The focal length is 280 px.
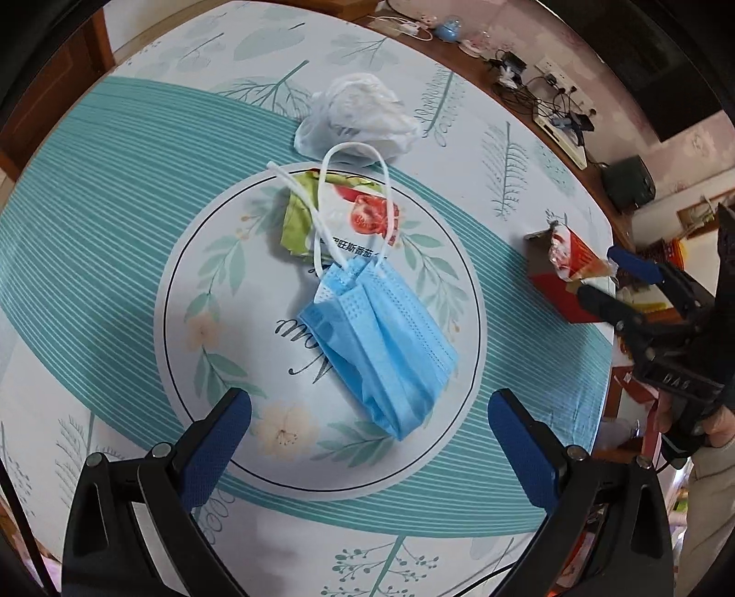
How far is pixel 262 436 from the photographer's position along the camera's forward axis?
4.98 inches

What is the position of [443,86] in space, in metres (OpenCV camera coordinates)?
(0.080, -0.234, 0.217)

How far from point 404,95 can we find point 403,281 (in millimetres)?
190

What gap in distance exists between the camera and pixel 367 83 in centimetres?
11.9

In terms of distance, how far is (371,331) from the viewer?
0.123m

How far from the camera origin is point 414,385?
0.128m

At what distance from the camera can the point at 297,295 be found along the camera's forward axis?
14.4 centimetres

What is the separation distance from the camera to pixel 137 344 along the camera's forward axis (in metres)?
0.112

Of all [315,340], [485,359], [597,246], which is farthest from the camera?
[597,246]

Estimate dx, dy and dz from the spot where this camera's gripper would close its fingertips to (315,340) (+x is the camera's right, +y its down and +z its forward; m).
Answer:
(-0.026, -0.019, 0.013)

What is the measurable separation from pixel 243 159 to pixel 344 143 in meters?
0.064

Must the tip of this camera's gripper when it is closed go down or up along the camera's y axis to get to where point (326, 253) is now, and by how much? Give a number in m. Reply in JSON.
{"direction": "up", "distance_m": 0.061}

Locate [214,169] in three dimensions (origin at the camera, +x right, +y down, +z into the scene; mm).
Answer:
(-92, -85, 138)

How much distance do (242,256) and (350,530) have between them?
169mm

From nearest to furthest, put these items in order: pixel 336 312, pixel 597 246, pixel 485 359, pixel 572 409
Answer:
pixel 336 312 < pixel 485 359 < pixel 572 409 < pixel 597 246

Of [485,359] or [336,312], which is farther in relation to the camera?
[485,359]

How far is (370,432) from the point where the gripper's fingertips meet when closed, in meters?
0.035

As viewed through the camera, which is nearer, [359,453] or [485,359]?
[359,453]

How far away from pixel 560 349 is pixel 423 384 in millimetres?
161

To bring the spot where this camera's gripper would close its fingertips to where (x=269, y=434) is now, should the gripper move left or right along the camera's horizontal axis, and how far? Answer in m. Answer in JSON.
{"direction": "left", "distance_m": 0.049}

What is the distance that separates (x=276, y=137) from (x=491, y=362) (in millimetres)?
207

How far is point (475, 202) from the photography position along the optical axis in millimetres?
195

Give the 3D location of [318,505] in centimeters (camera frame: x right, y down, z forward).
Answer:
(-2.6, 10.8, 12.8)

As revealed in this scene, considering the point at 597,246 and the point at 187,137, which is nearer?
the point at 187,137

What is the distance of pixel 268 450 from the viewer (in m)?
0.126

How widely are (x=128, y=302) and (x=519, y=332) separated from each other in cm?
25.5

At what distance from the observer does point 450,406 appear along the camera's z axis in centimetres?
16.1
